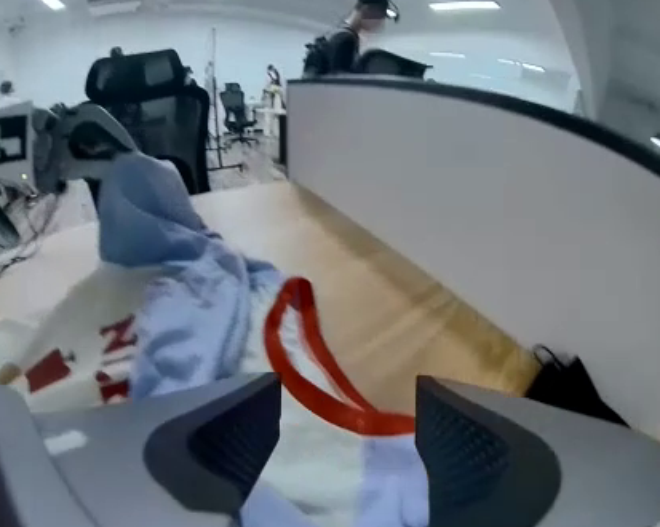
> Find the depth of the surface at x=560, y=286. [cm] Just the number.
18.6
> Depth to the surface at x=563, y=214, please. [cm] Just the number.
16.8
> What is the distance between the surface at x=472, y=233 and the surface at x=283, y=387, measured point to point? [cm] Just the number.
26.1
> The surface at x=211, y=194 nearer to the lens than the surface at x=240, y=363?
no
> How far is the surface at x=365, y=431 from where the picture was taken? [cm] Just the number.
15.4
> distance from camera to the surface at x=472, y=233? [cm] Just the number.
26.1
